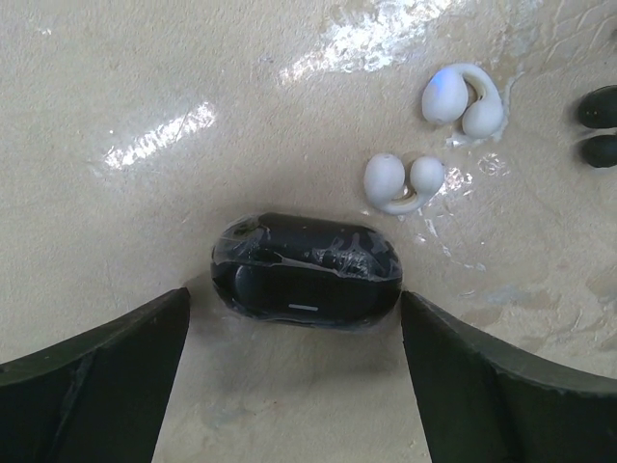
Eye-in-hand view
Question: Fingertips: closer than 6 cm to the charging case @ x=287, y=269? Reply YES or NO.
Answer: YES.

